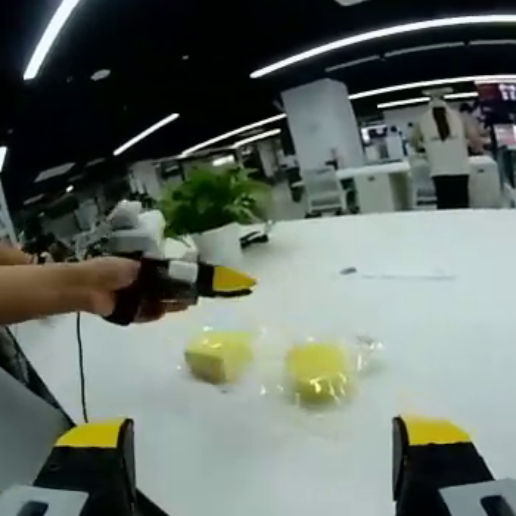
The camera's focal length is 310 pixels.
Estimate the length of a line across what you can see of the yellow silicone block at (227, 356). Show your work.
Real size ≈ 10.3 cm
Edge pixels: (185, 356), (252, 356)
Size in pixels = 252 - 185 = 67 px
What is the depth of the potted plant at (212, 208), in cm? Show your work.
Real size ≈ 26.0 cm
Edge pixels: (194, 244), (234, 168)
Size in pixels = √((234 - 194)² + (244 - 168)²) = 86 px
Depth = focal length × real size / size in pixels = 310 × 26.0 / 86 = 93.7 cm
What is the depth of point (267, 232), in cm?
123.0
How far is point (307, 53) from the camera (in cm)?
326.6
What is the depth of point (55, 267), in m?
0.294
